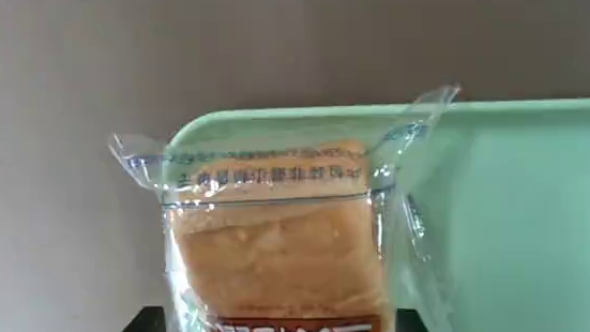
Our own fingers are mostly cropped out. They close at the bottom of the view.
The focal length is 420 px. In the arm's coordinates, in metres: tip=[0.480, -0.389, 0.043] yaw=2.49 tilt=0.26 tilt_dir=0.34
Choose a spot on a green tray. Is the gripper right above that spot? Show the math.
Green tray: pixel (530, 192)
Going straight down, the gripper lands at: (282, 316)
Gap right in the picture ~ 0.094 m
Gap up in the picture ~ 0.039 m
Picture right, in the arm's axes = (cos(yaw), sin(yaw)) = (cos(2.49), sin(2.49)) = (-0.795, 0.606)
Picture up, in the arm's axes = (-sin(yaw), cos(yaw)) = (-0.606, -0.795)
Move = gap right * picture right + gap up * picture up = 0.094 * (-0.795, 0.606) + 0.039 * (-0.606, -0.795) = (-0.098, 0.026) m
Target = tip + move = (0.480, -0.389) + (-0.098, 0.026) = (0.382, -0.363) m
Distance to move = sqrt((-0.098)**2 + 0.026**2) = 0.101 m
Lined up (within 0.02 m)? 0.101 >= 0.02, so no
